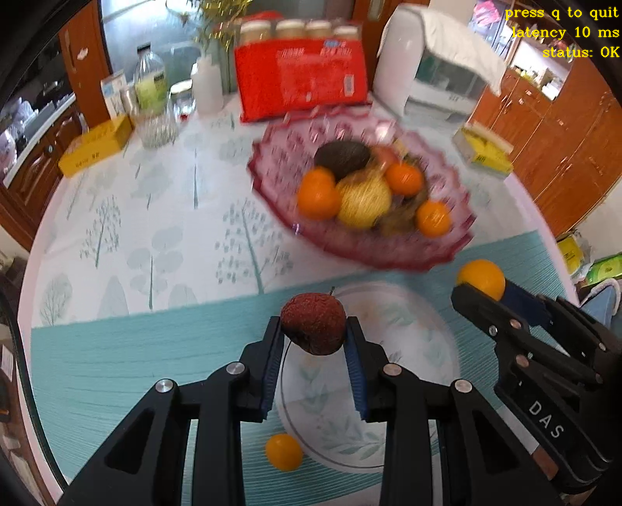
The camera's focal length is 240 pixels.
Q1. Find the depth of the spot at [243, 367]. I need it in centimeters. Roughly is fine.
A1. About 8 cm

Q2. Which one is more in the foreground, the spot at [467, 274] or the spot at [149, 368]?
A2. The spot at [467, 274]

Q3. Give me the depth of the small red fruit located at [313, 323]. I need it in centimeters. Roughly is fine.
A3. About 11 cm

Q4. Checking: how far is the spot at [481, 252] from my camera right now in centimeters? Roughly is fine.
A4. About 30 cm

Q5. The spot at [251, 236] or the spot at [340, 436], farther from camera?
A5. The spot at [251, 236]

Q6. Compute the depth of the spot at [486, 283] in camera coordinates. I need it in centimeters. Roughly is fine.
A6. About 11 cm

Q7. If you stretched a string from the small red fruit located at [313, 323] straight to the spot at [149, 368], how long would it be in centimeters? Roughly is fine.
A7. About 20 cm

